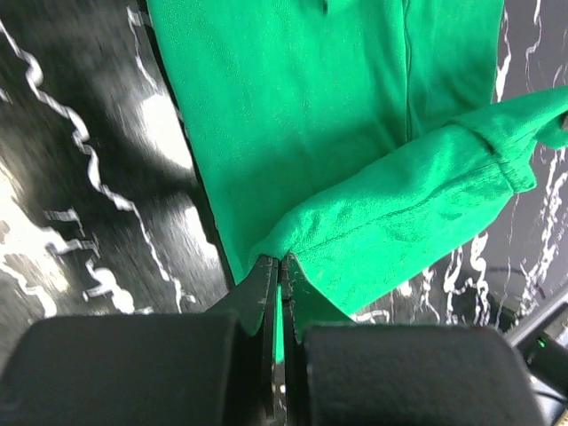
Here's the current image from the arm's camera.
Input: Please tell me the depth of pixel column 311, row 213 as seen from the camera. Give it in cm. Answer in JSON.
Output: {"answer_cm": 15.5}
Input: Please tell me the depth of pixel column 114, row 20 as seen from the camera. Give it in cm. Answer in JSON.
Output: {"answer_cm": 13.0}
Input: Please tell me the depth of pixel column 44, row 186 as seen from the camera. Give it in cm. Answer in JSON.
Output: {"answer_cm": 13.7}
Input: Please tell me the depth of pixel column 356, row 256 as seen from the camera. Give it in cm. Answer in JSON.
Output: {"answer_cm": 20.3}
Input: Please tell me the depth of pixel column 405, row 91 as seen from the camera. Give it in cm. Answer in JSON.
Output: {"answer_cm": 20.2}
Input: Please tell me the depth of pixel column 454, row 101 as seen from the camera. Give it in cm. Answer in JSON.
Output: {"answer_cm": 23.1}
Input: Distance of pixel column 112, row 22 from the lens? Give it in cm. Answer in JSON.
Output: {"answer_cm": 13.0}
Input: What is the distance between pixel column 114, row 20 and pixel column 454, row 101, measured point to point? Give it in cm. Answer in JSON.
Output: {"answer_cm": 20.5}
